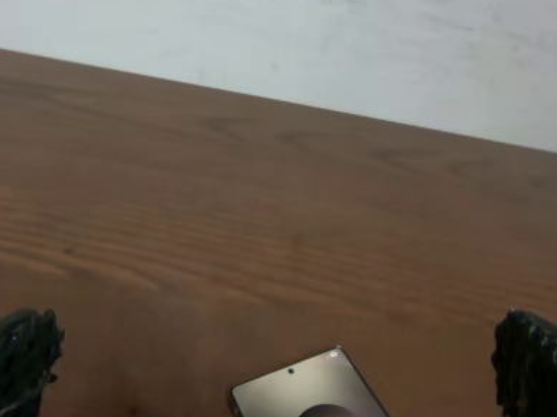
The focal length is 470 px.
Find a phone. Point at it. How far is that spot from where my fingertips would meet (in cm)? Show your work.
Where the fingertips would meet: pixel (273, 336), depth: about 9.5 cm
Phone: pixel (313, 396), depth: about 26.2 cm
Forward = object depth - fingertip depth = 26.2 - 9.5 = 16.7 cm
Right of the fingertips: about 2.1 cm
Down from the fingertips: about 9.3 cm
Distance = sqrt(forward^2 + right^2 + down^2) = sqrt(16.7^2 + 2.1^2 + 9.3^2) = 19.2 cm
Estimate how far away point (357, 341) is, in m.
0.314
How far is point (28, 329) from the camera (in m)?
0.089
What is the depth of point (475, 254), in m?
0.423
